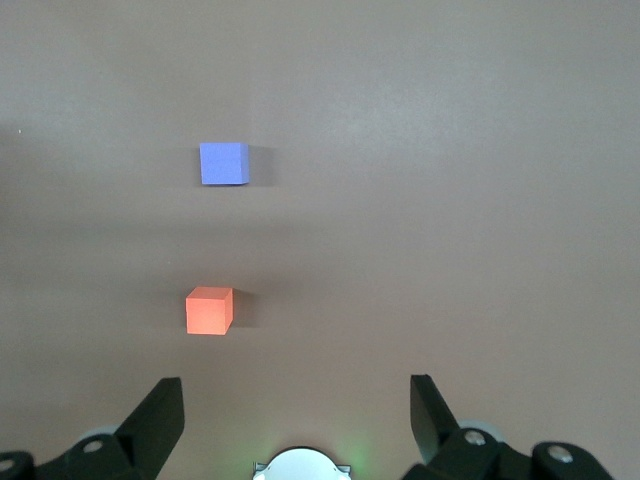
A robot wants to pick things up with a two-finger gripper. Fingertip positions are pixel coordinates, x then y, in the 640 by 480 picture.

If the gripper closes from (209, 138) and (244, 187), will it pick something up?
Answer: Yes

